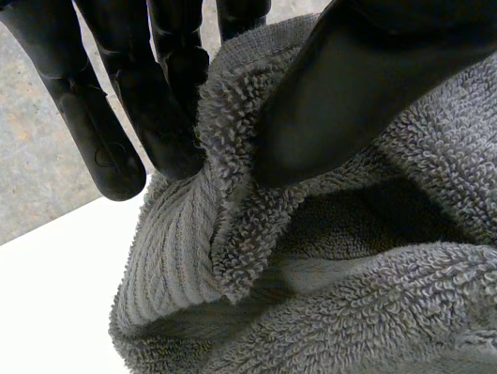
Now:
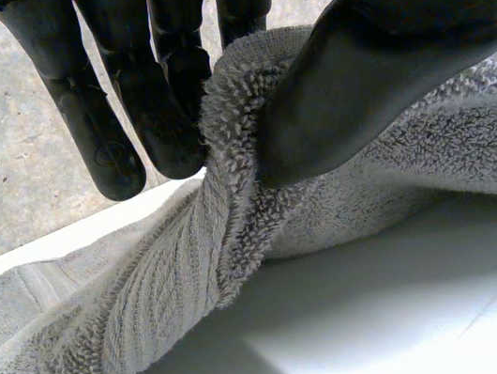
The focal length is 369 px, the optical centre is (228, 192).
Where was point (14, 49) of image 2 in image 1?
hidden
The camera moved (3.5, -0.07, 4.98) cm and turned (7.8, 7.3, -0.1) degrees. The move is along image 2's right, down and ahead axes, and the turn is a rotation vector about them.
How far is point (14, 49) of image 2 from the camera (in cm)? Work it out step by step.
In image 1: hidden, so can't triangulate
Estimated depth ~ 52.1 cm
